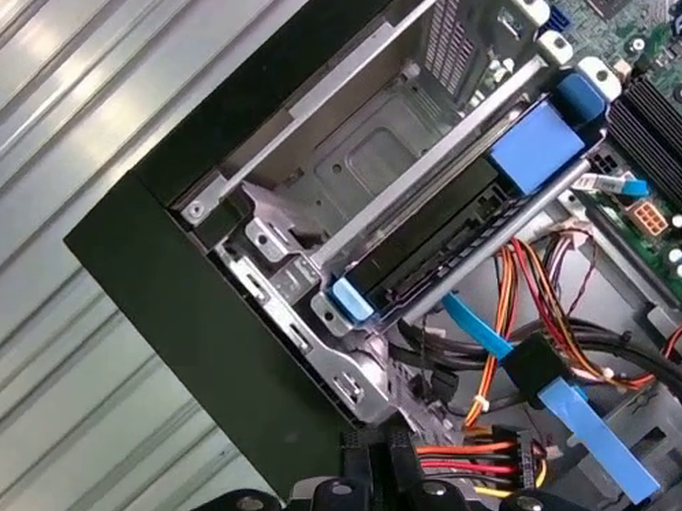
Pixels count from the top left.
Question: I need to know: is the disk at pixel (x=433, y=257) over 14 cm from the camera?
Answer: yes

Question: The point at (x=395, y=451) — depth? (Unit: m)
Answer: 0.139 m

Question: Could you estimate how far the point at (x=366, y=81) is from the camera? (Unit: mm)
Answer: 304 mm

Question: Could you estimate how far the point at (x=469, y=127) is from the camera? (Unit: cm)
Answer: 19.2 cm

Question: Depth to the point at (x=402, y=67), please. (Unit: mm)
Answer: 337 mm

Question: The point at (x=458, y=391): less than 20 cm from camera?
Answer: no

